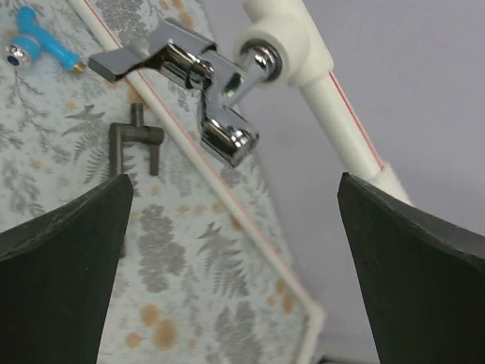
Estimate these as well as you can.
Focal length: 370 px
[request] Is the target, the dark grey faucet @ (139, 133), left or right of where the fingers are?
[A] left [B] right
[reply] A
[request] Measure the sideways offset of the shiny silver faucet @ (208, 86) from the jaws.
[reply] left by 0.5 inches
[request] How much reach is still needed along the approach axis to get level with the shiny silver faucet @ (208, 86)?
[A] 2.2 inches [B] 4.7 inches
[reply] A
